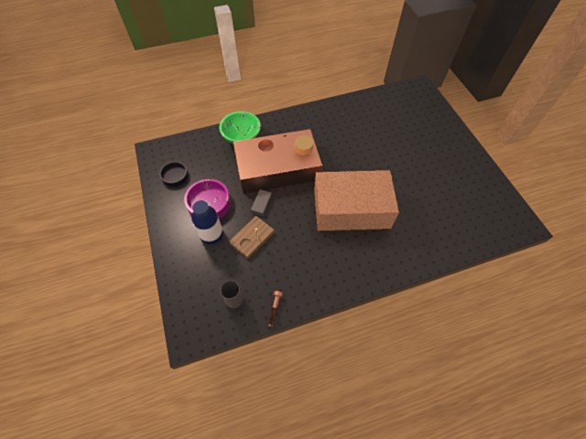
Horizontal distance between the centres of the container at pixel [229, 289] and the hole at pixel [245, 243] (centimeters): 11.5
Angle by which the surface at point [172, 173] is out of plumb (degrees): 88
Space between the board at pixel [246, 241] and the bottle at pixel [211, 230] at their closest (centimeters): 2.3
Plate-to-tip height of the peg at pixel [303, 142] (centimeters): 1.9
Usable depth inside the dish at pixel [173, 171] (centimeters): 1.6
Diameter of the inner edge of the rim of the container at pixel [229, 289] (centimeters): 3.3
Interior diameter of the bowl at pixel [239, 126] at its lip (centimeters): 8.8
